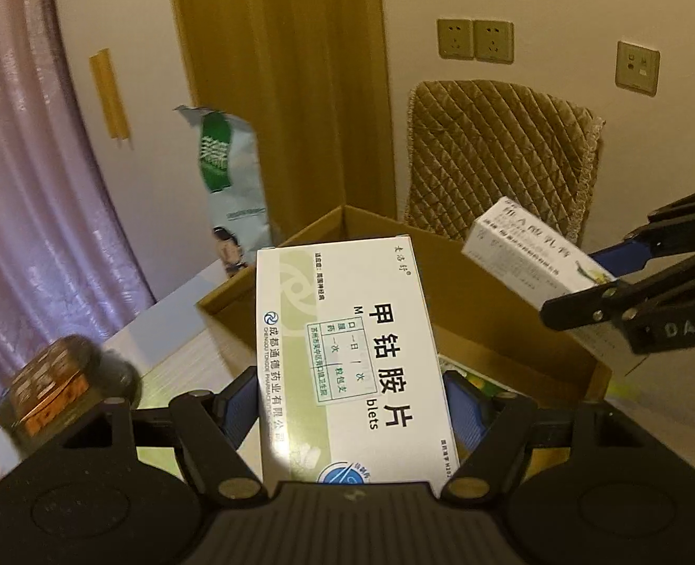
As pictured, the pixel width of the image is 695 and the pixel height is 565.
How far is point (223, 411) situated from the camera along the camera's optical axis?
0.106m

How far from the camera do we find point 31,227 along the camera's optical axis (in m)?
0.954

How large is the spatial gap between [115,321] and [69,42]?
3.329 ft

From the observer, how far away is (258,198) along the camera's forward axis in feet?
1.367

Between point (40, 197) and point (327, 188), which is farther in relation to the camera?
point (40, 197)

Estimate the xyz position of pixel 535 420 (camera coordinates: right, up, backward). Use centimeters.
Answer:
(4.6, -3.4, -8.4)

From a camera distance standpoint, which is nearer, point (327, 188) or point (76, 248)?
point (327, 188)

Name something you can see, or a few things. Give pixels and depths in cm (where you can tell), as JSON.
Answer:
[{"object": "open cardboard box", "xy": [495, 282]}, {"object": "quilted chair", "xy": [500, 156], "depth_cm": 70.9}]

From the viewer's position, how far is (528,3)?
537 mm

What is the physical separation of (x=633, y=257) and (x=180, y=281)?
1.075 m

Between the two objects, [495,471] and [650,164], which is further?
[650,164]

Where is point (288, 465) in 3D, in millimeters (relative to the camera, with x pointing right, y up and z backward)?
(-20, -62, -121)

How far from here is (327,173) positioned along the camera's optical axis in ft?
2.607

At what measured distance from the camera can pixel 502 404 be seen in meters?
0.098

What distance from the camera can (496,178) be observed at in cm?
73.7

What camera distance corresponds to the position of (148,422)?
0.283 feet

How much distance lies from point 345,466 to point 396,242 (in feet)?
0.317

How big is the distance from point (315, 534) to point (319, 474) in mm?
74
